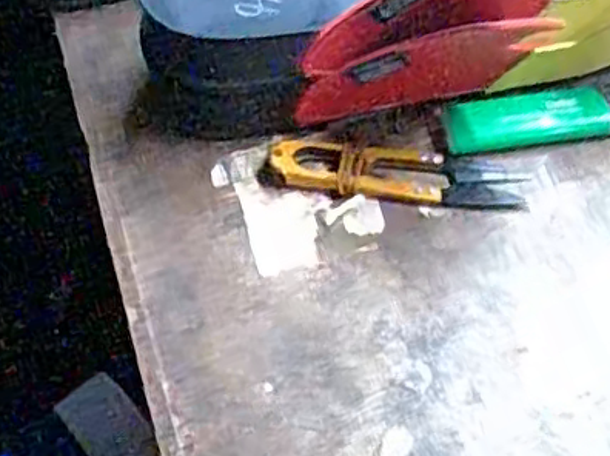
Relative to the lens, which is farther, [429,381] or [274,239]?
[274,239]

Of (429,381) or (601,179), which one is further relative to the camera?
(601,179)

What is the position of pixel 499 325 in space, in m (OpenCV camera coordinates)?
(0.071, 0.035, 0.306)

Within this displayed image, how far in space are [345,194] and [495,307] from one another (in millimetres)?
74

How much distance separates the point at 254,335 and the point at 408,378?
0.058 metres

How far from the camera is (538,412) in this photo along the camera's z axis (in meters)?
0.288

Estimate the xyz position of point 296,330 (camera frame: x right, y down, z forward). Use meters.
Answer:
(-0.003, 0.037, 0.312)

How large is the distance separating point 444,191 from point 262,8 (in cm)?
10.2

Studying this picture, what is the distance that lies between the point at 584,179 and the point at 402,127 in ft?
0.255

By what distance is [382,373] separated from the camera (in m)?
0.300

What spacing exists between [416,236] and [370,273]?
24mm

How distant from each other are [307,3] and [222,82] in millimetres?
48

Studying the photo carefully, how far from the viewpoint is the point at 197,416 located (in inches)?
11.62

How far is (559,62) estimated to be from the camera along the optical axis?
35.3 centimetres

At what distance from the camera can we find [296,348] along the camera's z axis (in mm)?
308

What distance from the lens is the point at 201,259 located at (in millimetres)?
332

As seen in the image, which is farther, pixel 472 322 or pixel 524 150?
pixel 524 150

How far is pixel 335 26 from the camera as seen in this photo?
1.007ft

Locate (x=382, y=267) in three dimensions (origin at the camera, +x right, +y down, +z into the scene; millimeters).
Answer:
(29, 15, 324)

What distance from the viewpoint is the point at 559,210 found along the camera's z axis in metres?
0.332

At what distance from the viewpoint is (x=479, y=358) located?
11.80 inches
